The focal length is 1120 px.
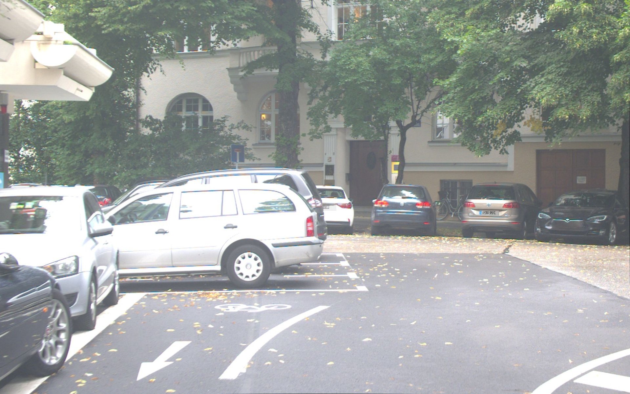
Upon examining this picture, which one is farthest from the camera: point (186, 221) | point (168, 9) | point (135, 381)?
point (168, 9)

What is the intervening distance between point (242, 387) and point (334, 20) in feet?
117

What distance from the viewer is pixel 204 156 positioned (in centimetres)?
3799

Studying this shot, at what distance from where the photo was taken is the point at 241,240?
50.7ft

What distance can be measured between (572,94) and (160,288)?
1460 cm

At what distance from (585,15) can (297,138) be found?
42.7ft

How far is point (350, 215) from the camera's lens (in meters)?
31.7

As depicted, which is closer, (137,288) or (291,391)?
(291,391)

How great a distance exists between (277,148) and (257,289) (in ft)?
96.2

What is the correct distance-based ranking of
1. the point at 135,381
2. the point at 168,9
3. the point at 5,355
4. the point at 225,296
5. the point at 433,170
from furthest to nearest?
the point at 433,170, the point at 168,9, the point at 225,296, the point at 135,381, the point at 5,355

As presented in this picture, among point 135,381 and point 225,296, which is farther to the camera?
point 225,296

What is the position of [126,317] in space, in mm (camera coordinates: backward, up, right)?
(-12452, -1362, -2069)

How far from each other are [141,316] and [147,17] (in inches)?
779

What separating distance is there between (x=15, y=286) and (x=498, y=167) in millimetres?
34153

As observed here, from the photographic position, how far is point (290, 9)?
121ft

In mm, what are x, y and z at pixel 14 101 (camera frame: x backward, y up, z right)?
(-21552, 1731, -5722)

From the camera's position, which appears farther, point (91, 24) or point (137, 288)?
point (91, 24)

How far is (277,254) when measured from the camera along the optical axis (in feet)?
51.0

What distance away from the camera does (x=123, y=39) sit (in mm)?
34833

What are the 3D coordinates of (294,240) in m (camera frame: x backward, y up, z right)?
(-15.52, -0.65, -0.25)

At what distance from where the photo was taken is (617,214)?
28196 mm

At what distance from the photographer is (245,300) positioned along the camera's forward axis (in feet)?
46.2

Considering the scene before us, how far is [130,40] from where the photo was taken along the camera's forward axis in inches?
1458
